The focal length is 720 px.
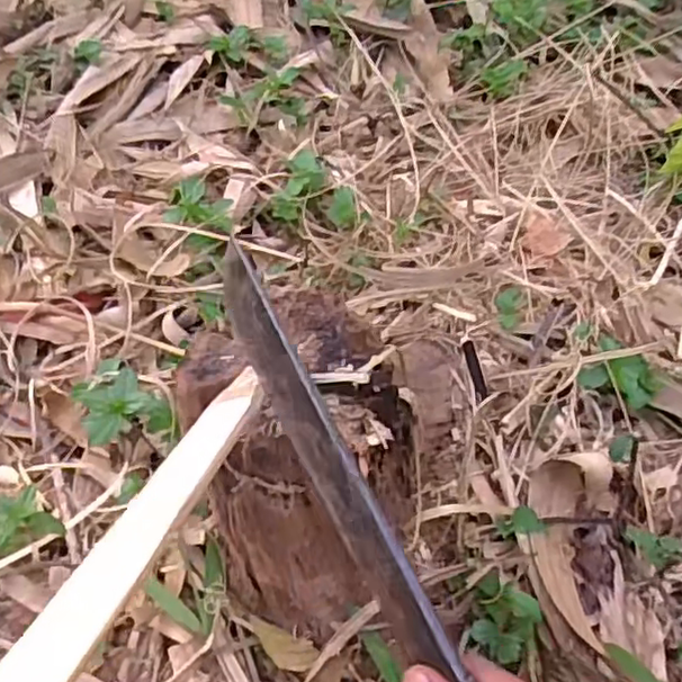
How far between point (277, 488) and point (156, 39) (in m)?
0.836

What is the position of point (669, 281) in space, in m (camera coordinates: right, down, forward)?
(0.318, -0.057, 0.701)

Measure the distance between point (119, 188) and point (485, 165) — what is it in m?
0.437

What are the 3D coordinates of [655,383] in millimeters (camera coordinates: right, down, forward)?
(261, 35, 601)

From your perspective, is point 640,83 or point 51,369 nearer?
point 51,369

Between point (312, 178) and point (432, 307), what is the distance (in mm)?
204

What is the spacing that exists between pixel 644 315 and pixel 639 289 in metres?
0.028

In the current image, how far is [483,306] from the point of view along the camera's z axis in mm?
717

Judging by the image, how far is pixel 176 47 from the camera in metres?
1.024

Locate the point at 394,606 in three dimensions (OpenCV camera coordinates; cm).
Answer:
(2.3, 11.6, 31.6)

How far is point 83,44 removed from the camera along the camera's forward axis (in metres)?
1.000

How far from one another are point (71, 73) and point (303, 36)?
319mm

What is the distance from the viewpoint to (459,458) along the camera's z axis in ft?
1.861

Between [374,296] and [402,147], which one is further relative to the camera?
[402,147]

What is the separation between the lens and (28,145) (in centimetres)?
90.8

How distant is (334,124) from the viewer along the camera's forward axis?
2.964ft

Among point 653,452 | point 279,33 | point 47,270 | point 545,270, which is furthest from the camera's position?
point 279,33

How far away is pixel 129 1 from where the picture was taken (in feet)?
3.513

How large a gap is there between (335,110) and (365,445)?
625mm

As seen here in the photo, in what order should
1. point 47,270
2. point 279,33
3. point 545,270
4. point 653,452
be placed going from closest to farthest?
point 653,452, point 545,270, point 47,270, point 279,33

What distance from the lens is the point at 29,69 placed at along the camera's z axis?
975 millimetres

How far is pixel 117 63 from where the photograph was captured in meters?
0.992
